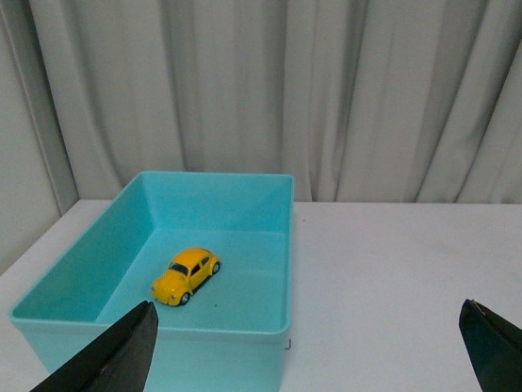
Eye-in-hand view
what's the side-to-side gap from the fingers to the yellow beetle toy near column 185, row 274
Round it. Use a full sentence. Taken left-right from the claw, the yellow beetle toy near column 185, row 274 is located 4 in to the left.
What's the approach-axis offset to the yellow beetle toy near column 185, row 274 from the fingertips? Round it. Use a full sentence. The forward offset of the yellow beetle toy near column 185, row 274 from the gripper's fingertips along the approach axis is 11 in.
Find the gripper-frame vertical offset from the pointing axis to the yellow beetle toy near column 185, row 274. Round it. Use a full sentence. The gripper's vertical error to the yellow beetle toy near column 185, row 274, expressed in its own frame, is 8 in down.
